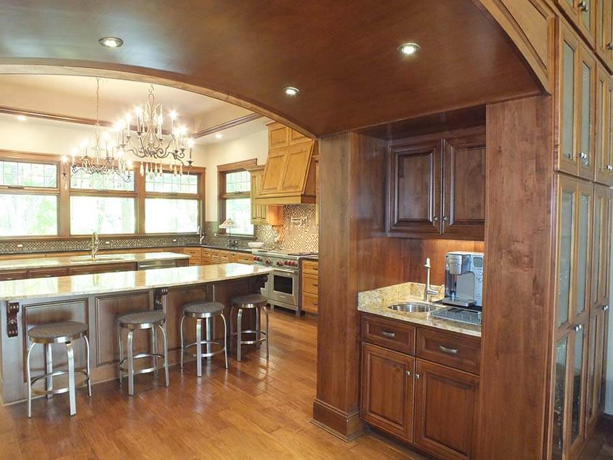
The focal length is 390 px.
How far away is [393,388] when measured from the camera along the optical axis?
8.46ft

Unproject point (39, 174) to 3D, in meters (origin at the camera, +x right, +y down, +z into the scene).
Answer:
(-4.86, -1.00, 7.09)

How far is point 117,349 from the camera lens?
12.2 feet

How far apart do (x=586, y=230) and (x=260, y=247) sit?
5.51 m

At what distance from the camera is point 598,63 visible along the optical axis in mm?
2396

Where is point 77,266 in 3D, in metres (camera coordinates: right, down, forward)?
(-3.32, 0.53, 5.66)

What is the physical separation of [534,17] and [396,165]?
1.34 m

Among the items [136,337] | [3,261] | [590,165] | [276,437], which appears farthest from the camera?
[3,261]

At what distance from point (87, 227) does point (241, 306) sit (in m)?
5.12

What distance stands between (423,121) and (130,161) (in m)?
4.28

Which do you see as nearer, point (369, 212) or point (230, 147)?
point (369, 212)

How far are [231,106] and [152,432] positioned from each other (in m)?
5.61

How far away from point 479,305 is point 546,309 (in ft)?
2.48

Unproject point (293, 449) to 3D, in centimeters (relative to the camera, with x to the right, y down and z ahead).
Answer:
(-9, 145, 258)

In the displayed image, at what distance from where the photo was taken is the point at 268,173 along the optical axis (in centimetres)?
660

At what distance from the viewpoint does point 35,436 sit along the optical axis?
2.71 metres

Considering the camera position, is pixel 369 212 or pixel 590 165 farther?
pixel 369 212

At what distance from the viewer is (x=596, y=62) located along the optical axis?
7.78 ft

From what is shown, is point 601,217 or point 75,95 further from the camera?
point 75,95

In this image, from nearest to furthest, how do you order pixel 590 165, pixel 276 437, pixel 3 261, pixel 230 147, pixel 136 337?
pixel 590 165 → pixel 276 437 → pixel 136 337 → pixel 3 261 → pixel 230 147

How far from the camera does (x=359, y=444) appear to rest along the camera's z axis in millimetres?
2646

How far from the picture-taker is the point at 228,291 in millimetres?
4504

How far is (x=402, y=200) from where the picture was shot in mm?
2867
